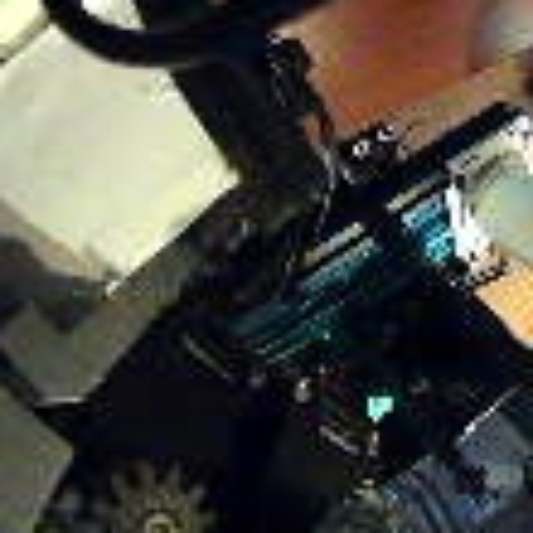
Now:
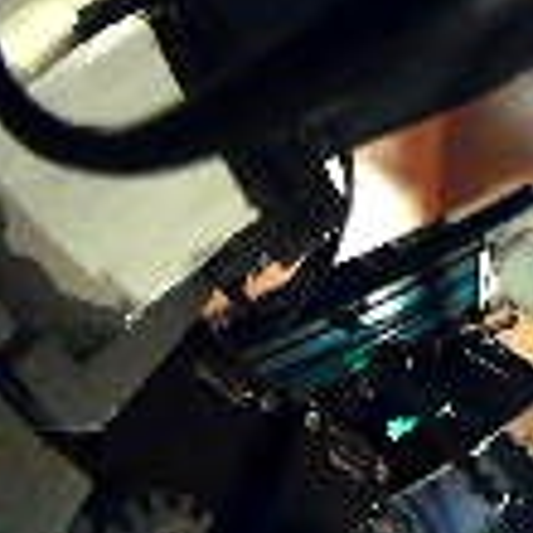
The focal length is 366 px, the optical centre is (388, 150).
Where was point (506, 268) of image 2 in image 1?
[482, 202]
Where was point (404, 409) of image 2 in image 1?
[385, 386]
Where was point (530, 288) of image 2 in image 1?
[517, 216]
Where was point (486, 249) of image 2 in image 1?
[455, 183]
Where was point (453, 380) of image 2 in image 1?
[439, 344]
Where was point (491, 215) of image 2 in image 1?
[456, 140]
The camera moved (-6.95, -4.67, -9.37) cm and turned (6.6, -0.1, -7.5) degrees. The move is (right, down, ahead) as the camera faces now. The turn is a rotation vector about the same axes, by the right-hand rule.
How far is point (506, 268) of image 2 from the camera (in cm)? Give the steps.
Match in image 1: (482, 202)
Lens distortion: too large to triangulate
Depth by eye ~ 49.1 cm
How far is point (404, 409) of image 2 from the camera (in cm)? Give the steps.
Match in image 1: (385, 386)
Lens distortion: too large to triangulate
Depth by eye ~ 48.5 cm
